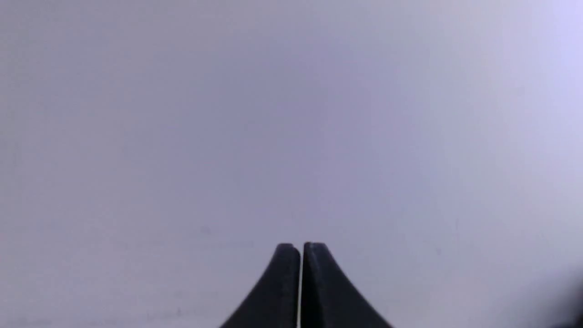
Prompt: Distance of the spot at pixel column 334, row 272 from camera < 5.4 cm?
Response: nope

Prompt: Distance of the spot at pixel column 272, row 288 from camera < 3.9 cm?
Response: nope

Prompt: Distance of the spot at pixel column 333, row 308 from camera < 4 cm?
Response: nope

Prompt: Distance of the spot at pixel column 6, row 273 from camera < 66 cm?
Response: yep

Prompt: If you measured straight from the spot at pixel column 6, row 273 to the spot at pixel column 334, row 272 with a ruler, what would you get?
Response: The real-world distance between the spot at pixel column 6, row 273 and the spot at pixel column 334, row 272 is approximately 31 cm.

